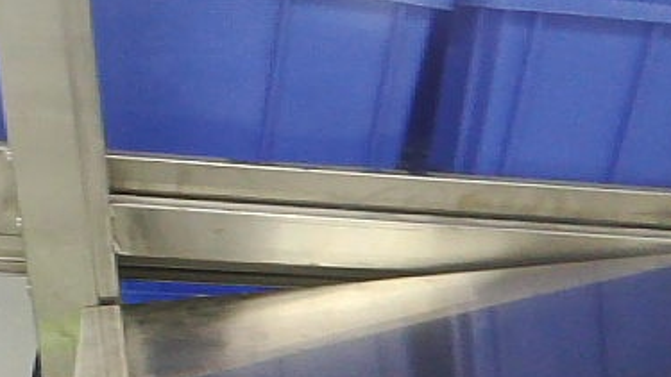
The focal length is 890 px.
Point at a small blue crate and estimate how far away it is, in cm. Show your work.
Location: (564, 88)
Edge pixels: (611, 182), (627, 3)
Span in pixels = √((627 − 611)² + (182 − 3)²) = 180 px
Physical span ≈ 14.5 cm
Depth = focal length × physical span ÷ span in pixels = 890 × 14.5 ÷ 180 = 71.7 cm
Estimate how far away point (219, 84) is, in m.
0.733
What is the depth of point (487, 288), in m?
0.669
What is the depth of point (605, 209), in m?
0.737
